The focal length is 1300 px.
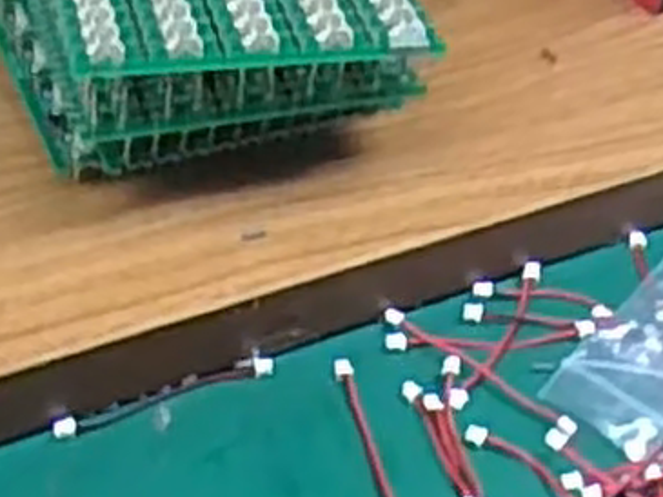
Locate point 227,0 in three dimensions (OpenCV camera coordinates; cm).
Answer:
(-2.5, -5.9, 31.4)

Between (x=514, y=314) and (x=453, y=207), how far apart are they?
35 mm

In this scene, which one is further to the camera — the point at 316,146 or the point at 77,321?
the point at 316,146

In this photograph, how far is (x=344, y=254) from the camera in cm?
33.1

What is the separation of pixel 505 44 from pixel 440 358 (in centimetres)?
11.3

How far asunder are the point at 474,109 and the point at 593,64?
0.145 ft

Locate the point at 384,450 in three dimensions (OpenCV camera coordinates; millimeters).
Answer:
(13, 50, 320)

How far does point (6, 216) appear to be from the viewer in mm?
328

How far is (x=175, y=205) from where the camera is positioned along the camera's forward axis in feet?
1.094

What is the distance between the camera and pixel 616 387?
334mm

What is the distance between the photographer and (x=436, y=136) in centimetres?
36.9

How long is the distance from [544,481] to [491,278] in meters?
0.067

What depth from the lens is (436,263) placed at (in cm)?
36.0

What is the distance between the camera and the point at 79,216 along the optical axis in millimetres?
329

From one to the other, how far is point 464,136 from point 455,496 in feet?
0.357

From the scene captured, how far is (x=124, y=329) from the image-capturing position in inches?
12.05

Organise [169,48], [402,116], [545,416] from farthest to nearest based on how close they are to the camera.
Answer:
[402,116] > [545,416] > [169,48]

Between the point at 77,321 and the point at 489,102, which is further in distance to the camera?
the point at 489,102

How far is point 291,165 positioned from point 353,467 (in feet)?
0.280

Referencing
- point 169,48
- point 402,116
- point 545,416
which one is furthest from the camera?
point 402,116

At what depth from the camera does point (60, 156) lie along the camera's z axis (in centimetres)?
33.0

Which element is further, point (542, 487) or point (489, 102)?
point (489, 102)

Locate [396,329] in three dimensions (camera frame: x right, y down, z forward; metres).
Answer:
(0.017, 0.022, 0.345)
